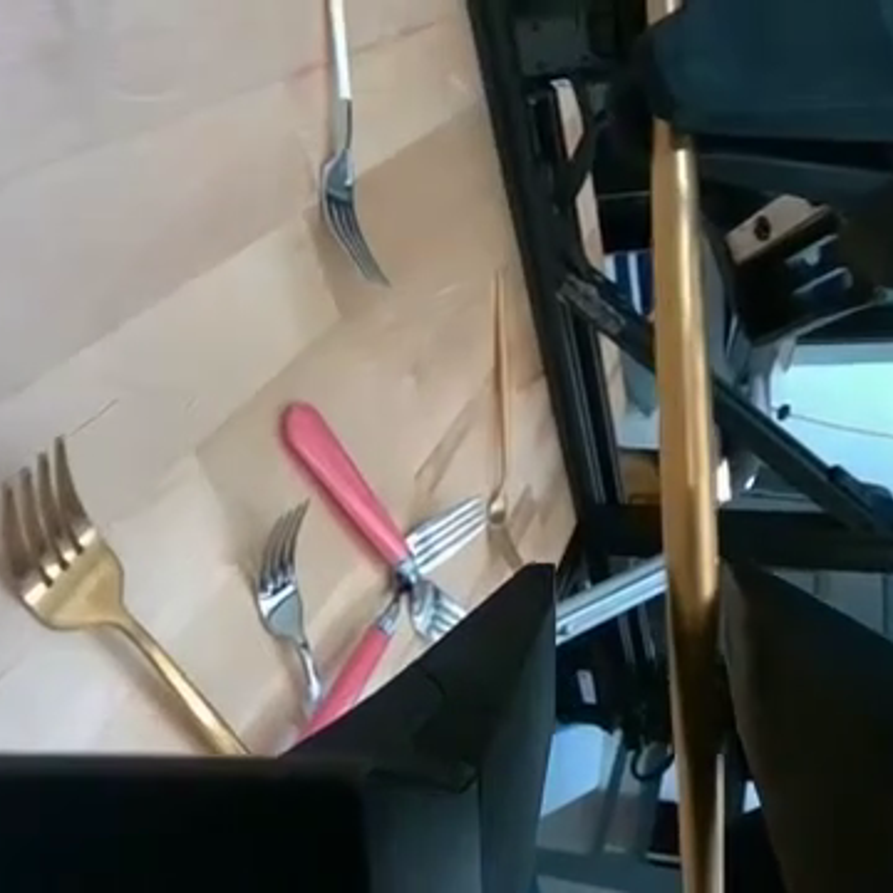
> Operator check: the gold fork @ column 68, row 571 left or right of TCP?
left
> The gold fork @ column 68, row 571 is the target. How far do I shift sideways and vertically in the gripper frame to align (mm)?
146 left / 49 down
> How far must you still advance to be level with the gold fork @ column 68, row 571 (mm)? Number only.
97
